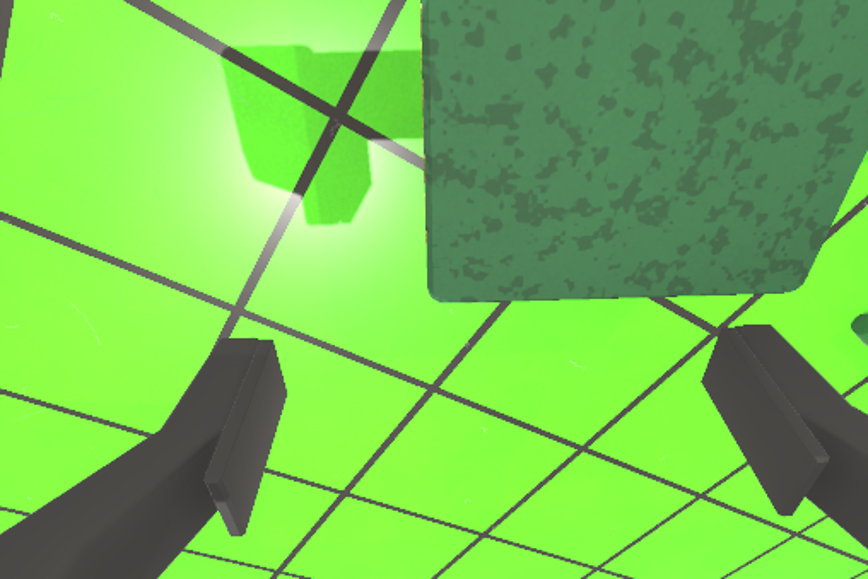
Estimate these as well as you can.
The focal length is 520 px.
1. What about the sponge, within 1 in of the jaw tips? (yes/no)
No.
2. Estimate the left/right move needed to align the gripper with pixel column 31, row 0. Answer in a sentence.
The sideways correction needed to align the end effector with pixel column 31, row 0 is 3.2 in left.
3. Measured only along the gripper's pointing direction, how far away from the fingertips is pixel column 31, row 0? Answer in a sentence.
The approach depth from the fingertips to pixel column 31, row 0 is about 1.5 in.
